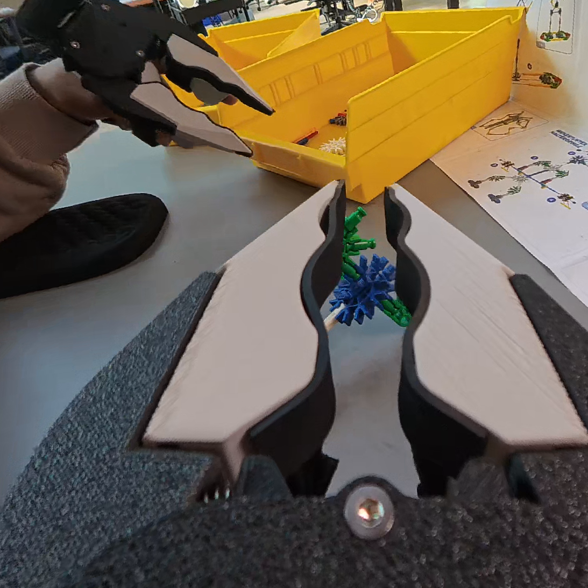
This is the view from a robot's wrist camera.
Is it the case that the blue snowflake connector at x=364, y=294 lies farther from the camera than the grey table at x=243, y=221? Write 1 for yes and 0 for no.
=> 0
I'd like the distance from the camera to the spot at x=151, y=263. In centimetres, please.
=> 41.6cm
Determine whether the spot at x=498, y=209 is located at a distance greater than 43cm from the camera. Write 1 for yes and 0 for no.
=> 0
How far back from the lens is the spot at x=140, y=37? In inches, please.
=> 13.9in
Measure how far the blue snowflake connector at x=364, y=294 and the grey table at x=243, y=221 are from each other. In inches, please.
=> 8.7in
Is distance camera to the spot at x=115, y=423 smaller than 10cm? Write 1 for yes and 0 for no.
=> 1
